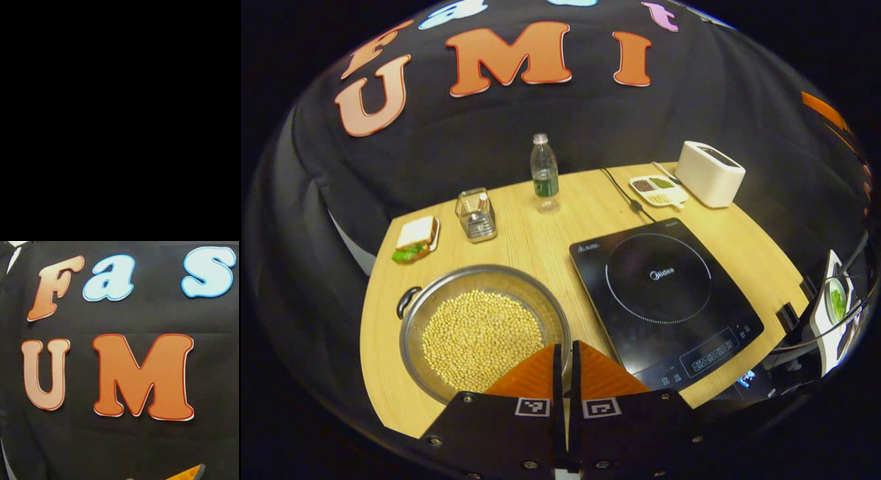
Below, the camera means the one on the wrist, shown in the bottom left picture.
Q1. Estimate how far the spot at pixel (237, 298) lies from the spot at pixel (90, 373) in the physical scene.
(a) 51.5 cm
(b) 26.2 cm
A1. (a) 51.5 cm

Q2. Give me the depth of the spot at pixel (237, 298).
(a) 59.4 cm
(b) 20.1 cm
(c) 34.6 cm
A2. (a) 59.4 cm

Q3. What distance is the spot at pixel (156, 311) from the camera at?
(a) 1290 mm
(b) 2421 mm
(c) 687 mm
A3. (c) 687 mm

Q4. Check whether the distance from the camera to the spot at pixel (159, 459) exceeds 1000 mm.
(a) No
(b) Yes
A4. (a) No

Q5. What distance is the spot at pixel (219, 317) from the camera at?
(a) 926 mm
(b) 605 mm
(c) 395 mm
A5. (b) 605 mm

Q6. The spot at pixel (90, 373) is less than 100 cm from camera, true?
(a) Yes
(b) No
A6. (a) Yes

